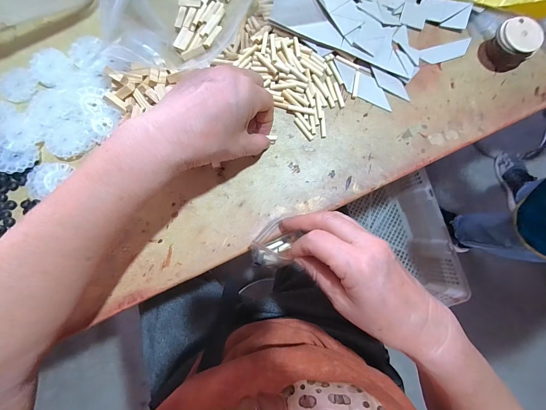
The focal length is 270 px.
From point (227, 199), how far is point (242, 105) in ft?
0.351

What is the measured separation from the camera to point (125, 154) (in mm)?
187

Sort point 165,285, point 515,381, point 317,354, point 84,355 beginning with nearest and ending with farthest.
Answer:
point 165,285 < point 317,354 < point 84,355 < point 515,381

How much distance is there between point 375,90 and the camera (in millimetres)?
314

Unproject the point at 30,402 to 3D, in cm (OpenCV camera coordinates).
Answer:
(-18.7, 15.2, 20.9)

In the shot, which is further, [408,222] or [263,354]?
[408,222]

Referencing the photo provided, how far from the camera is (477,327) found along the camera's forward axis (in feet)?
3.862

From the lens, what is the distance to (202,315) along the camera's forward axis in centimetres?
44.0

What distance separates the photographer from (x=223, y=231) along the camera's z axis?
28.5 cm

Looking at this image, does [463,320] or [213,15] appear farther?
[463,320]

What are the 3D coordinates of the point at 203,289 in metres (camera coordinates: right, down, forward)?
(-0.126, 0.153, 0.494)

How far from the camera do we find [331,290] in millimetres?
228

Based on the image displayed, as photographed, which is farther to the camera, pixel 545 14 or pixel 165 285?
pixel 545 14

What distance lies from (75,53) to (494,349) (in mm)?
1637

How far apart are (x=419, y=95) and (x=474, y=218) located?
75.2cm

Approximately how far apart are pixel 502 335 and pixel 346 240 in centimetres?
135.9

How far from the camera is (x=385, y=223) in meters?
0.982

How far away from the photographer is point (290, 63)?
29.9cm

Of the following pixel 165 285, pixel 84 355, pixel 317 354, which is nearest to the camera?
pixel 165 285

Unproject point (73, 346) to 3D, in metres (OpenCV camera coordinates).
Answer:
(-0.702, 0.496, 0.953)

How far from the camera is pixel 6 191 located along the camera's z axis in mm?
285

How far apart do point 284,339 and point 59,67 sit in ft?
1.354

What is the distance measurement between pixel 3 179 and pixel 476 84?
535mm
